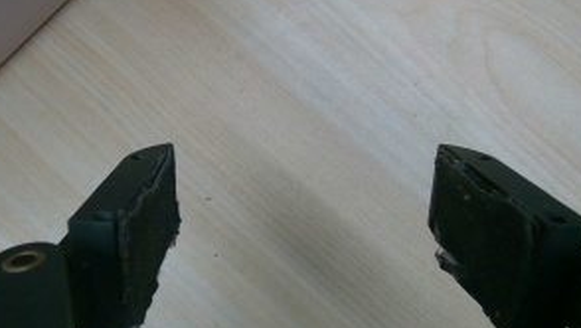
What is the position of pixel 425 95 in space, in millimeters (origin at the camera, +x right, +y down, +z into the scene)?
(51, -26, 166)

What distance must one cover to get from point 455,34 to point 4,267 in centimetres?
16.6

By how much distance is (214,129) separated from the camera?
15.9 cm

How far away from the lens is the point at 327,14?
16.7 cm

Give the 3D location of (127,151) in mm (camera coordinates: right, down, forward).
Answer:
(-60, -5, 155)

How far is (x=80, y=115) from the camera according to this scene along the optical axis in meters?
0.156

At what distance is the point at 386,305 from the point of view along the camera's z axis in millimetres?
155

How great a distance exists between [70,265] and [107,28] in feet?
0.401

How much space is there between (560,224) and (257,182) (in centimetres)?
10.3

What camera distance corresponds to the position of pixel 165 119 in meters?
0.158

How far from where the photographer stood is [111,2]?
0.531 feet

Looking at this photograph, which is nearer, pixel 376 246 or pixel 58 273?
pixel 58 273

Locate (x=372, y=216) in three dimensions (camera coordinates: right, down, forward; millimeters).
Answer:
(29, 19, 158)

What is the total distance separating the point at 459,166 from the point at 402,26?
9.5cm

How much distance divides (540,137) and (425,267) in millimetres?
66

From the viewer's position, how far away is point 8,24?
140mm

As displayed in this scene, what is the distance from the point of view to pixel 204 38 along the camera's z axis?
163 mm

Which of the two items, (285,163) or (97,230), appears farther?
(285,163)

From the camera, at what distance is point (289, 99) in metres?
0.162

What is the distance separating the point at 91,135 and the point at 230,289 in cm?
7.6

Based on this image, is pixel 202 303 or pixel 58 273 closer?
pixel 58 273
